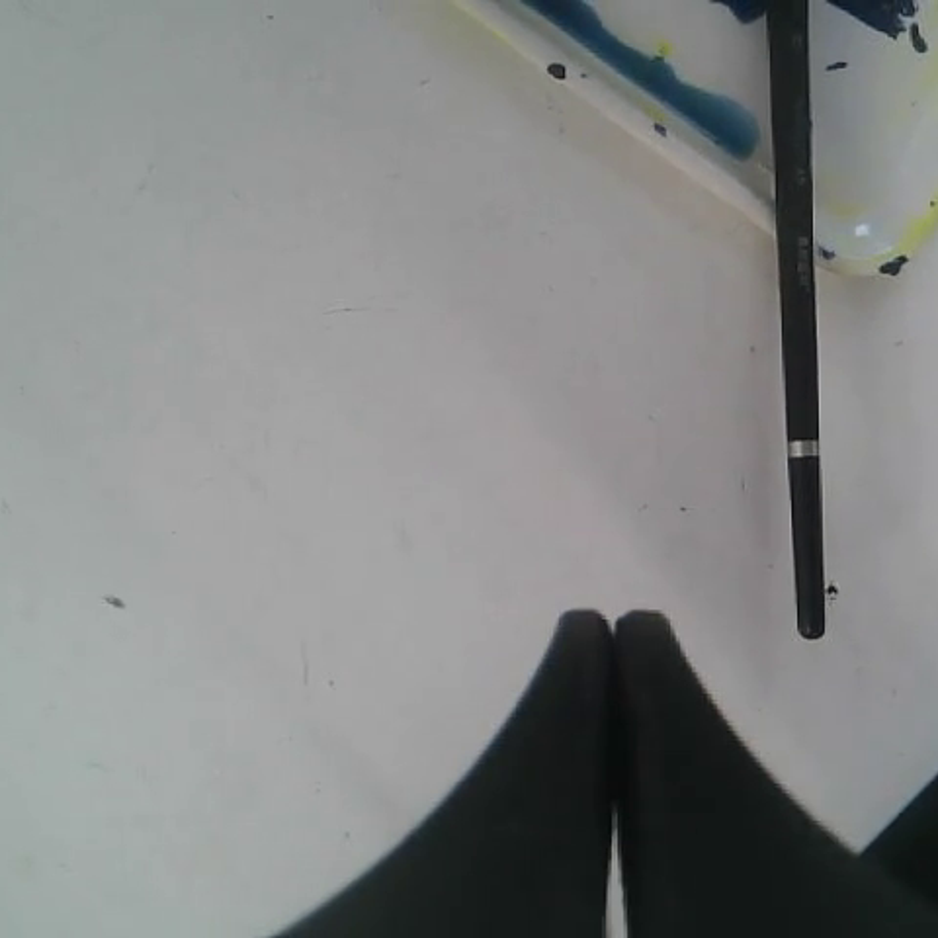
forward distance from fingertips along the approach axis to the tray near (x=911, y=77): 23 cm
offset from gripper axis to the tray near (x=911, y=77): 10 cm right, then 7 cm up
